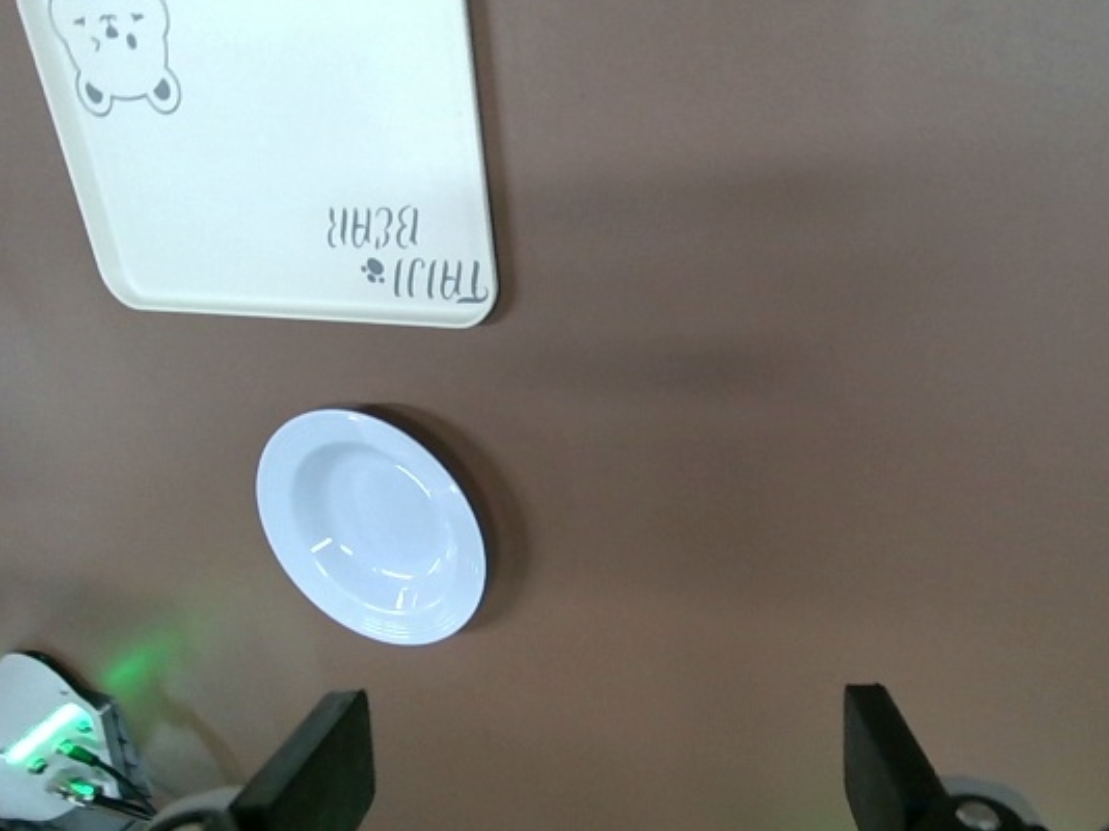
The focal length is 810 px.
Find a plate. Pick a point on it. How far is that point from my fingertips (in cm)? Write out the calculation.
Where the fingertips would meet: at (610, 699), depth ≈ 16.4 cm
Plate: at (370, 522), depth ≈ 69.0 cm
Ahead = object depth - fingertip depth = 69.0 - 16.4 = 52.6 cm
Right of the fingertips ≈ -24.1 cm
Down from the fingertips ≈ 4.0 cm
Distance = √(ahead² + right² + down²) = √(52.6² + (-24.1)² + 4.0²) = 58.0 cm
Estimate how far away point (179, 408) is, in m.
0.726
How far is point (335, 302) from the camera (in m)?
0.622
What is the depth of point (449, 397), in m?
0.623
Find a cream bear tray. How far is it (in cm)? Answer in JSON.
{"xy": [264, 100], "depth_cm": 57.5}
